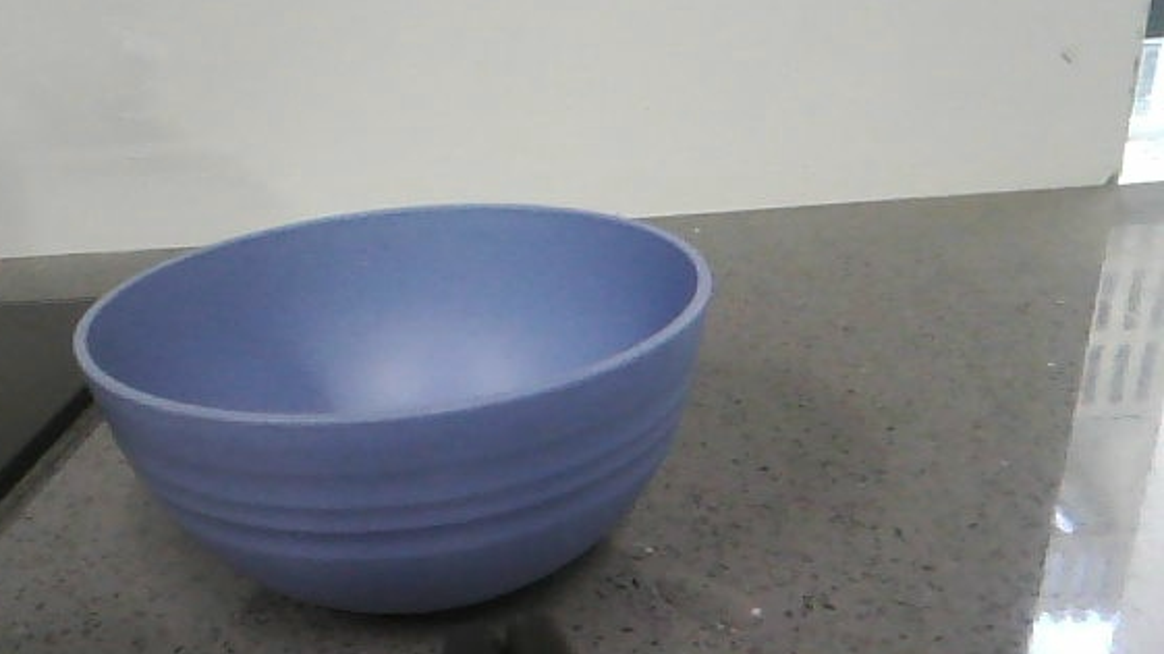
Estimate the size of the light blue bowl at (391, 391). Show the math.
True span ≈ 12.1 cm
Edges: (102, 410), (681, 410)
Span in the image = 681 - 102 = 579 px
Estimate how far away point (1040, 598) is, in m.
0.238
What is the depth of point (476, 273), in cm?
31.1
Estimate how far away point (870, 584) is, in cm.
24.7
